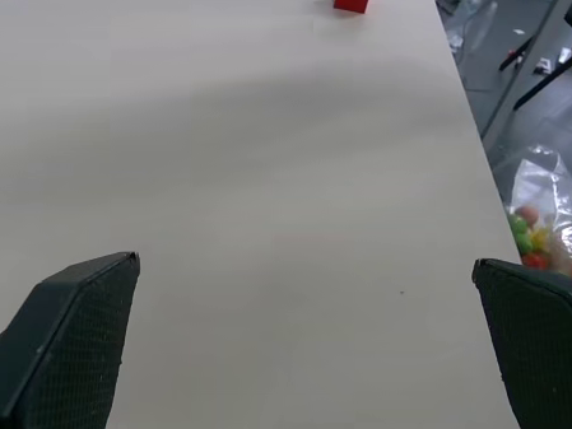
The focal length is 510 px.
Does pixel (343, 152) appear closer to the camera than pixel (55, 351) in this picture? Return a boolean.
False
How far into the scene is pixel (450, 135), counting from the camera (metres)?
Around 0.314 m
How much is the distance from pixel (517, 320) to pixel (343, 152) (metres)?
Around 0.201 m
How far is pixel (55, 351) from pixel (345, 145) (metres)?
Around 0.238 m
How far off is pixel (450, 135) from pixel (382, 133) (metres)?
Around 0.045 m
I need to know if pixel (517, 320) is closer than 0.049 m to the camera. Return a boolean.
False
